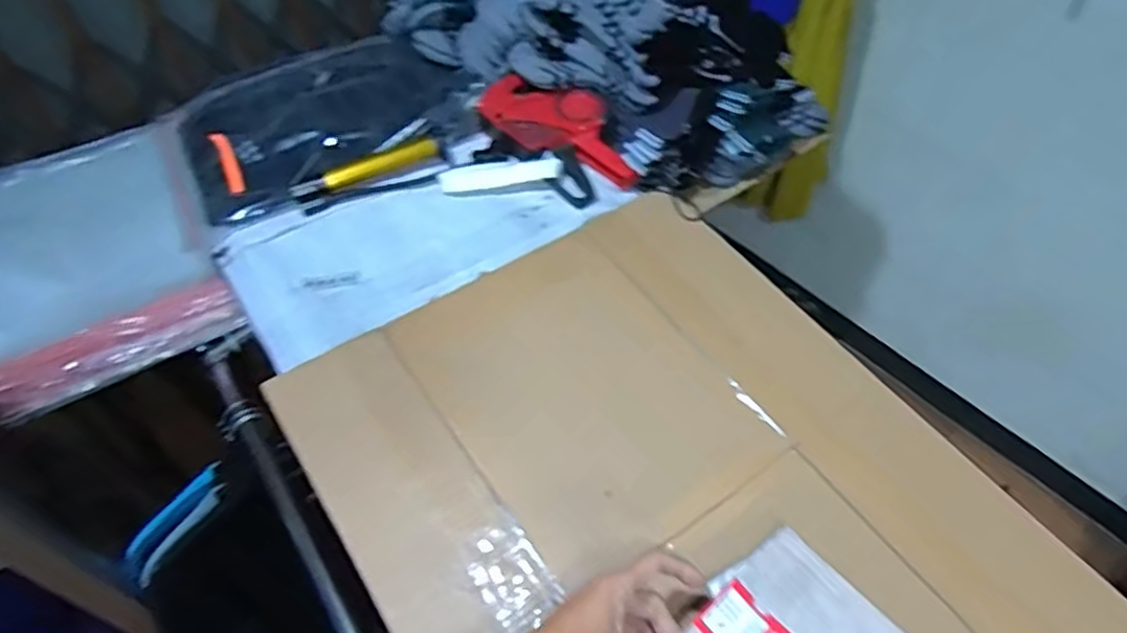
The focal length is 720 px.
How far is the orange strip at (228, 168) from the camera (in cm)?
89.9
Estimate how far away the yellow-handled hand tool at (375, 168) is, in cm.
87.7
